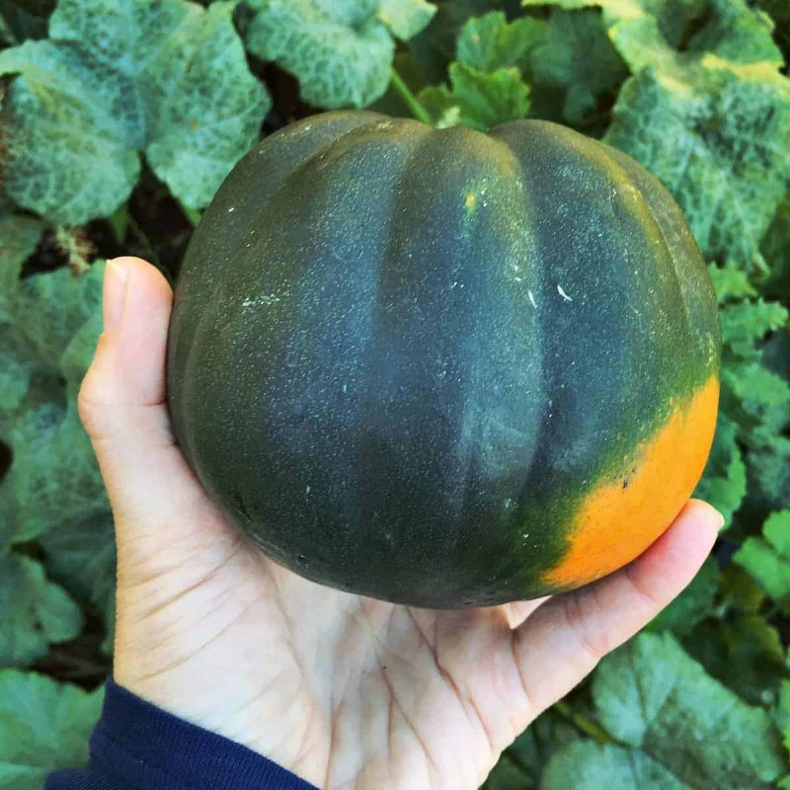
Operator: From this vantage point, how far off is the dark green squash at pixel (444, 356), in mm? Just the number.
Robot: 274
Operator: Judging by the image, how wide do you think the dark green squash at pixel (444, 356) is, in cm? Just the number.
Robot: 12.0
